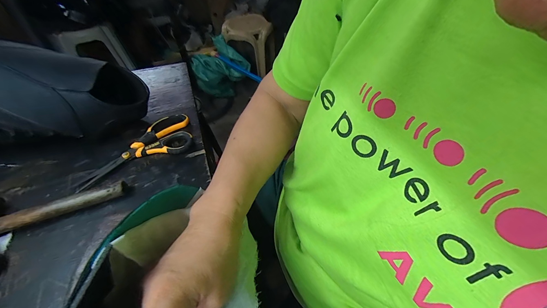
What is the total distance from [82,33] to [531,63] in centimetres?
176.2

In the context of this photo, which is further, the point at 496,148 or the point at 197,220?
the point at 197,220

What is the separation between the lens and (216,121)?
154.4 cm

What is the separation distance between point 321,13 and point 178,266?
252 millimetres

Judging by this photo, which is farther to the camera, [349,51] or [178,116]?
[178,116]

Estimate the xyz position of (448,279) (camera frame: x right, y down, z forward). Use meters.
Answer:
(0.113, 0.081, 0.155)

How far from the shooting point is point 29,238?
0.318 metres

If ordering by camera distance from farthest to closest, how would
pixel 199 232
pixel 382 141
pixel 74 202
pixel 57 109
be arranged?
pixel 57 109
pixel 74 202
pixel 199 232
pixel 382 141

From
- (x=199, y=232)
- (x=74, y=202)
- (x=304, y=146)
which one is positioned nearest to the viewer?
(x=199, y=232)

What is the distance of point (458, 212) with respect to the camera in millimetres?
148

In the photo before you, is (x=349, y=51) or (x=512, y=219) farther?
(x=349, y=51)

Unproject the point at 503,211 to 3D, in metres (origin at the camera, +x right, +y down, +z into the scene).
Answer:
(0.125, 0.031, 0.129)

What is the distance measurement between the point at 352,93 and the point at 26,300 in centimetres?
41.1

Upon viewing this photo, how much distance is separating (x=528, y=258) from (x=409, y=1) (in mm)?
164

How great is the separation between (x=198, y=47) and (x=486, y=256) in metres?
1.737

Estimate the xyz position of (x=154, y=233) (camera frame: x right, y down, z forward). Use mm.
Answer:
(-115, 77, 231)

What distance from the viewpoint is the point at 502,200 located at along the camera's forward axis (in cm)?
13.1

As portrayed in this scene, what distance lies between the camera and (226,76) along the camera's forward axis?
1522 millimetres

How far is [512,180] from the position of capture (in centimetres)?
13.2

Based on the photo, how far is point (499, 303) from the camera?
13.9 centimetres

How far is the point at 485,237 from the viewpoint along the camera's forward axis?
0.137 m

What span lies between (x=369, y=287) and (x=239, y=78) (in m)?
1.404

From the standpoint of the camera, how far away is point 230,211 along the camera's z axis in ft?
0.765
